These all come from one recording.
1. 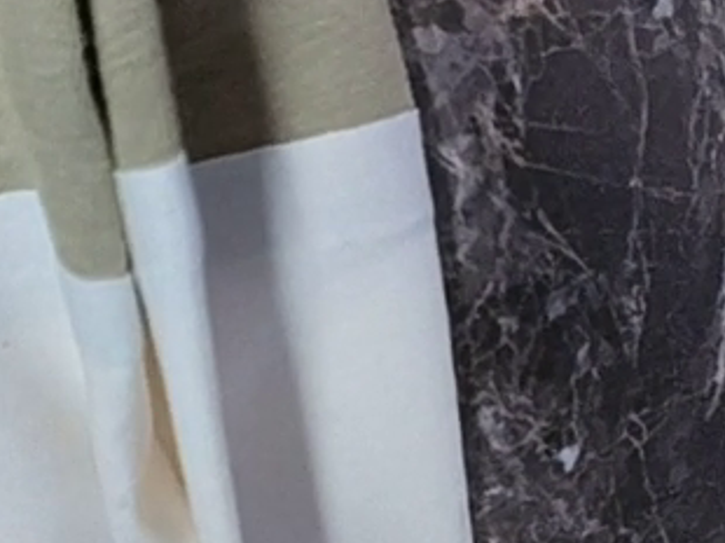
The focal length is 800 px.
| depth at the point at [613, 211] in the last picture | 10.3 centimeters |
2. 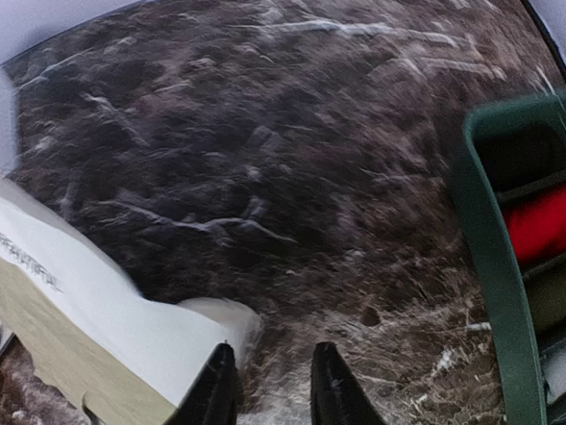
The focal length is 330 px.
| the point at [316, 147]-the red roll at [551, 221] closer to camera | the red roll at [551, 221] |
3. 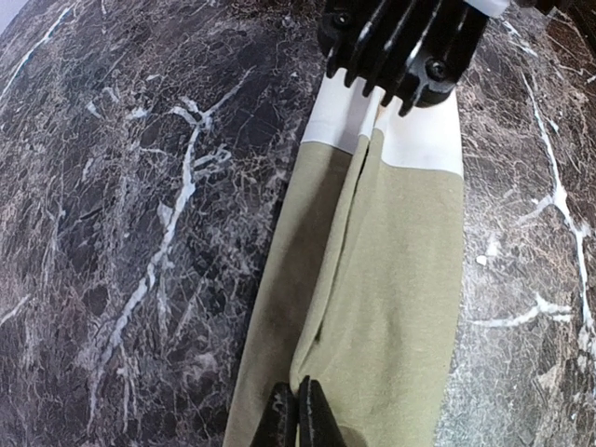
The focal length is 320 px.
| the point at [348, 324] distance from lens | 12.4 centimeters |
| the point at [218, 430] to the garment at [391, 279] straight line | 10.3 centimeters |
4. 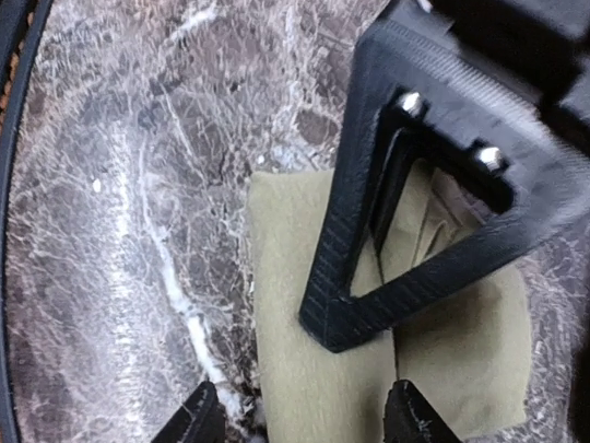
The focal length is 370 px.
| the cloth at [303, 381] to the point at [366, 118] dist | 6.9 centimeters |
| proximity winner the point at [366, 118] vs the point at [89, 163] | the point at [366, 118] |
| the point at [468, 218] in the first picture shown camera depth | 9.7 centimeters |
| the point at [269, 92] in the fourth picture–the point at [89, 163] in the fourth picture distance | 7.8 centimeters |
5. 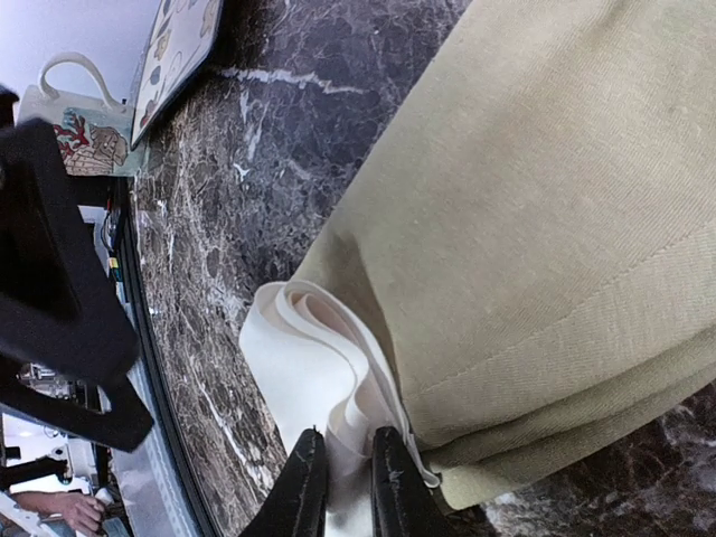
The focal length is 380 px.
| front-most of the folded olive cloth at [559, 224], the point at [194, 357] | the folded olive cloth at [559, 224] |
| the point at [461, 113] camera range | 8.1 centimeters |
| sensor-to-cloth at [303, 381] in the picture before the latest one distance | 9.5 centimeters |
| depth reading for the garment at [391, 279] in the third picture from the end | 12.8 centimeters |
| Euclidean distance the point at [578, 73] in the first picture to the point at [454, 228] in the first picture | 2.6 centimeters |
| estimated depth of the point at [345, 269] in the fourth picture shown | 9.3 centimeters |
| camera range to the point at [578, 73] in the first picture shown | 9.7 centimeters |
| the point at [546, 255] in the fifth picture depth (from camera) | 6.7 centimeters |
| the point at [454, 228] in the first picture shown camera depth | 9.6 centimeters |
